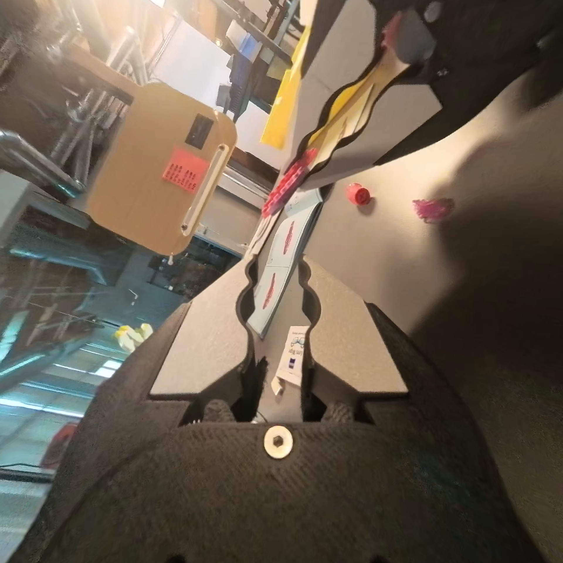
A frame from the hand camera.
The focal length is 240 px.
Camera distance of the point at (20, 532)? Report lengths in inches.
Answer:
80.0 inches
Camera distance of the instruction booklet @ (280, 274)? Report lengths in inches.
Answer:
13.3 inches
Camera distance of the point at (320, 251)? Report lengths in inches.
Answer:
10.4 inches
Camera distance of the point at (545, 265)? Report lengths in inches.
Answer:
3.5 inches
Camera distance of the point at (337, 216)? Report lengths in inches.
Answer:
10.3 inches
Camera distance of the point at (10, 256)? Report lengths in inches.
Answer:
115.4 inches
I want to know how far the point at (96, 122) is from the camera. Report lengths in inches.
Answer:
118.3 inches
